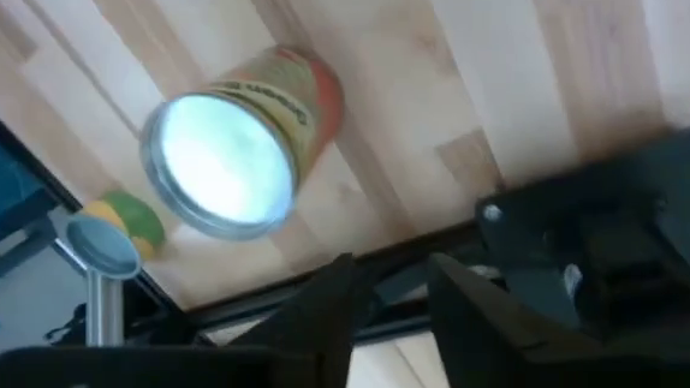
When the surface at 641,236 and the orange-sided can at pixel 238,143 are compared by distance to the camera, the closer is the orange-sided can at pixel 238,143.
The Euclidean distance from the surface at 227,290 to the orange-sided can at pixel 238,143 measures 9.3in.
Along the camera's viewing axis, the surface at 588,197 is 8.1in out.
